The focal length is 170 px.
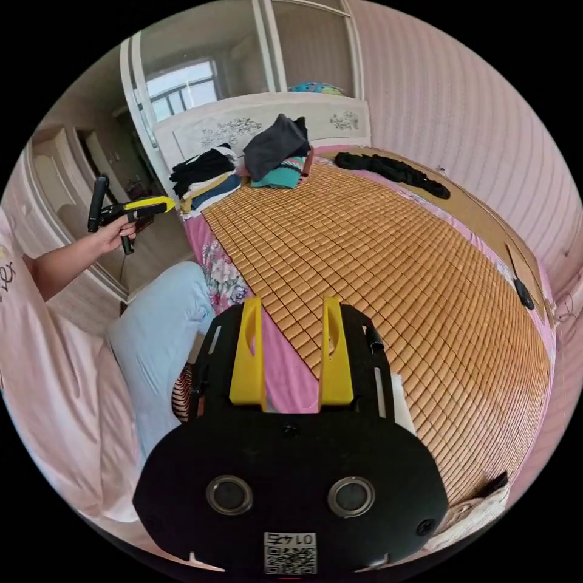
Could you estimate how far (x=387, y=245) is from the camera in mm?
461

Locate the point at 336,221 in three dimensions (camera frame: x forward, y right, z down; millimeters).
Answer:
(532, 150, -256)

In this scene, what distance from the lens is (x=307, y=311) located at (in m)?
0.367

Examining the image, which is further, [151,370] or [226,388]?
[151,370]

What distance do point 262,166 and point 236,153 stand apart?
23.8cm

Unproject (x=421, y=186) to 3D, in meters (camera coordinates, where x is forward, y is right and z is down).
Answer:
(0.697, 0.768, -0.655)

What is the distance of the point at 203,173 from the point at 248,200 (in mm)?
290

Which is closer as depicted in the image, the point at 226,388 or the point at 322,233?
the point at 226,388

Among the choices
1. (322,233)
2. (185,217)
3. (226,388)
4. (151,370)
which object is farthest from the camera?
(185,217)

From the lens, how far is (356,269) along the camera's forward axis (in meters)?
0.417

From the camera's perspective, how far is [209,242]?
0.553 metres

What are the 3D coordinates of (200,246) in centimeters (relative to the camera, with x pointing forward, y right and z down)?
(55.6, -34.3, -18.8)

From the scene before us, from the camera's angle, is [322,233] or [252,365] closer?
[252,365]

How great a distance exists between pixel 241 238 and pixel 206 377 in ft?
1.767

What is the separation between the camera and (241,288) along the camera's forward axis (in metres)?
0.424

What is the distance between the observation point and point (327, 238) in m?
0.490

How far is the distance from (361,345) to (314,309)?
0.944 ft

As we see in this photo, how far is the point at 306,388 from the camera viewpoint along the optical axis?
0.288 m

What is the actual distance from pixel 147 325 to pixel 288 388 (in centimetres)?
32.8

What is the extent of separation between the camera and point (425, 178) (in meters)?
0.718

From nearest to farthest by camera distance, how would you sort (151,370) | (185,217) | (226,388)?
1. (226,388)
2. (151,370)
3. (185,217)

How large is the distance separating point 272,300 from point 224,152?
805 millimetres

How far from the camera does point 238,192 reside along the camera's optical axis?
0.750 m
